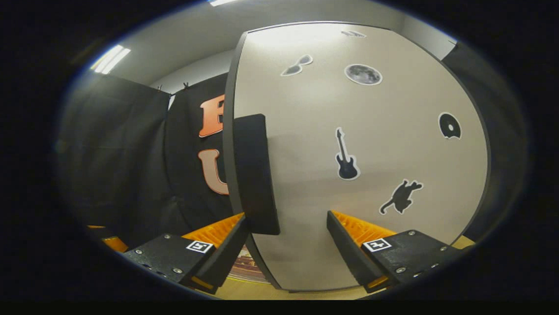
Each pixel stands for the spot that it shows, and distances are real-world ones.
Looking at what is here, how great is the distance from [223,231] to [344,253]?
0.320 ft

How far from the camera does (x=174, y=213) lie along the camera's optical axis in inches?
34.24

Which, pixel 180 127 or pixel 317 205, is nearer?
pixel 317 205

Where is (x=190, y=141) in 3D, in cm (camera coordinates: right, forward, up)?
(-60.2, 91.9, 11.7)

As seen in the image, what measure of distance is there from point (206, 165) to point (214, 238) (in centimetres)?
89.8

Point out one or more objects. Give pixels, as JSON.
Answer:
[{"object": "dark handle", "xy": [255, 174]}]

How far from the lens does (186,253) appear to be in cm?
6.1

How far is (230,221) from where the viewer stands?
4.93 inches

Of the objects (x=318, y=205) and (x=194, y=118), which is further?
(x=194, y=118)

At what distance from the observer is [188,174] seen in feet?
2.964

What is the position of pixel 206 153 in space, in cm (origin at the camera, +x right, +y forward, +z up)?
(-45.4, 89.8, 2.4)

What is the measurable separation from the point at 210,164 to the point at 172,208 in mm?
514

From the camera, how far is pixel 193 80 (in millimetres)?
1312

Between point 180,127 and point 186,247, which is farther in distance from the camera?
point 180,127

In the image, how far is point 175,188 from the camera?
885 millimetres

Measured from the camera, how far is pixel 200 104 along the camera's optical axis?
0.927 m

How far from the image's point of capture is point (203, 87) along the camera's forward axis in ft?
3.096

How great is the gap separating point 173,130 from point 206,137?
31.5 cm
